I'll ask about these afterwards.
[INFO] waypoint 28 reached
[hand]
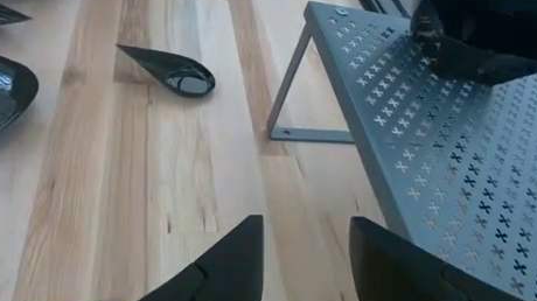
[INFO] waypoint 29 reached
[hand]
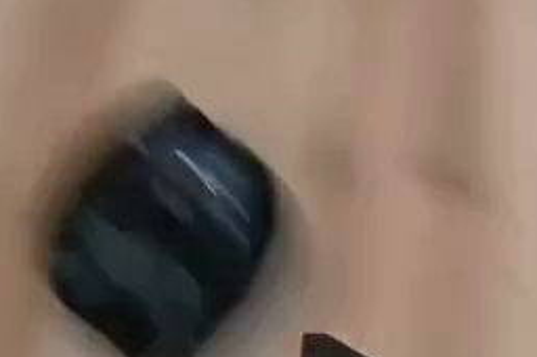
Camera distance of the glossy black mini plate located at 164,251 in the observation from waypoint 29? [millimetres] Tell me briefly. 240mm, roughly.
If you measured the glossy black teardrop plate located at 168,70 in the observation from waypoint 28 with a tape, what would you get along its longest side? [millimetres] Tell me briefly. Around 96mm long.
